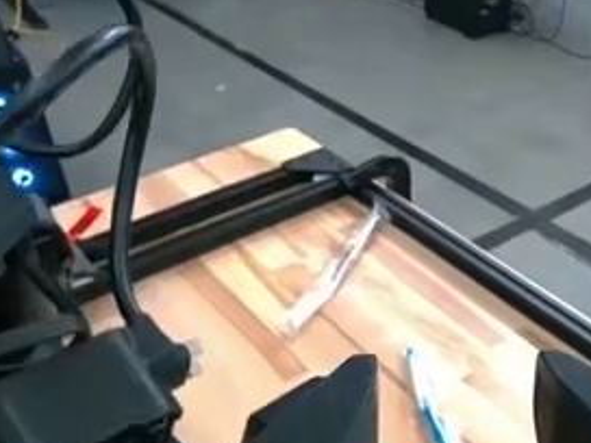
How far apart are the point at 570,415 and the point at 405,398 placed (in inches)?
18.66

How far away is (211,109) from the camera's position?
123.03 inches

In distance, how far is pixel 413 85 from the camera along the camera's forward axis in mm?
3179

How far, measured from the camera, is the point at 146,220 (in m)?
0.758

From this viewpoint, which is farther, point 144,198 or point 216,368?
point 144,198

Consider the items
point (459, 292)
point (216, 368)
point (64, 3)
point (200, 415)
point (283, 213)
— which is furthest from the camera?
point (64, 3)

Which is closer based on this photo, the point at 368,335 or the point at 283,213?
the point at 368,335

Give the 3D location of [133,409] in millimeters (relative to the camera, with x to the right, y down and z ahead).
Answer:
(-46, 55, 211)

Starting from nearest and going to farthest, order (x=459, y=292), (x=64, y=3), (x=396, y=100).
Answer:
(x=459, y=292) < (x=396, y=100) < (x=64, y=3)

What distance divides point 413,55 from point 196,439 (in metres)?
3.174

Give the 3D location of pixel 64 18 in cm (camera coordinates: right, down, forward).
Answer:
(-123.2, -109.6, 415.5)

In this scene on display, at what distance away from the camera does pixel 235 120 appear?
3004mm

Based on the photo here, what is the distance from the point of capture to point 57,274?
12.22 inches

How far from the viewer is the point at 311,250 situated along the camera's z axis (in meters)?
0.717

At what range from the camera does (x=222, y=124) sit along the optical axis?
297.3 cm

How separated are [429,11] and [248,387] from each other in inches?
140.76

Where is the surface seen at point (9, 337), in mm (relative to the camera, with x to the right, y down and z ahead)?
(-92, 38, 244)

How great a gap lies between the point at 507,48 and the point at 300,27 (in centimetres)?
111.4

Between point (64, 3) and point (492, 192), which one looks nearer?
point (492, 192)

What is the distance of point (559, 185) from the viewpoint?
2.372m

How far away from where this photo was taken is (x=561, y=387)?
8.7cm

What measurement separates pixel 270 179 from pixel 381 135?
2043 millimetres

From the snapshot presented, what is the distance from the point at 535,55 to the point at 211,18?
1.810 m
